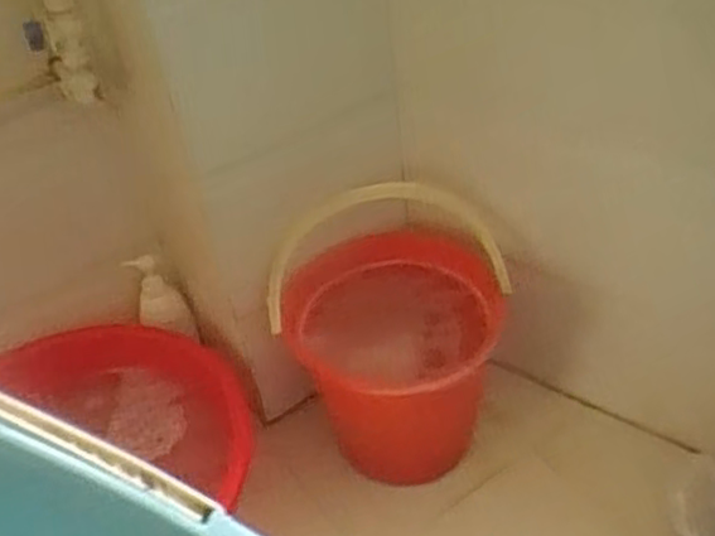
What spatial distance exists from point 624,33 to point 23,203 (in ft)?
2.731

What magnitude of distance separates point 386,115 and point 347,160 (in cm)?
8.0

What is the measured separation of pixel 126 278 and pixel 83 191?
15.8cm

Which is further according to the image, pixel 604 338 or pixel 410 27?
pixel 604 338

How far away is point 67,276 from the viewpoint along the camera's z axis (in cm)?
120.4

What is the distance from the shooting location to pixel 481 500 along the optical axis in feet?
3.711

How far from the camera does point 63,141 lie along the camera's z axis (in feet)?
3.556

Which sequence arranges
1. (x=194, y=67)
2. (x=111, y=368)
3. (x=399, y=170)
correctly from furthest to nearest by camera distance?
(x=111, y=368)
(x=399, y=170)
(x=194, y=67)

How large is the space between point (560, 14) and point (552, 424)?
1.905 ft

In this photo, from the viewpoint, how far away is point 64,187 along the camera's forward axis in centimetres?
113.1

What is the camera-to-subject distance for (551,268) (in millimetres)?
1196

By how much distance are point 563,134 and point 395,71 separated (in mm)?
249

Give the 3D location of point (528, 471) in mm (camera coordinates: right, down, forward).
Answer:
(244, 289, 1149)

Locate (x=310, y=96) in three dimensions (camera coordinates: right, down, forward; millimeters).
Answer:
(-61, -225, 1059)

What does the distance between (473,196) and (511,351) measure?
0.827 feet

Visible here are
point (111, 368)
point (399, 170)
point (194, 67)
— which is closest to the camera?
point (194, 67)

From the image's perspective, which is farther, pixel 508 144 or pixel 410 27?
pixel 508 144

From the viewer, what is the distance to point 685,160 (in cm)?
109.7

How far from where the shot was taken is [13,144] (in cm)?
106.2

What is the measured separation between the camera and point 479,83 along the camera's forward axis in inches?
41.58

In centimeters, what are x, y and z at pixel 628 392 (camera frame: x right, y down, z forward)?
(40.1, 18.4, 119.2)

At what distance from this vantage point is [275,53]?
1009 mm

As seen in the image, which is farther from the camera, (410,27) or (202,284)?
(202,284)
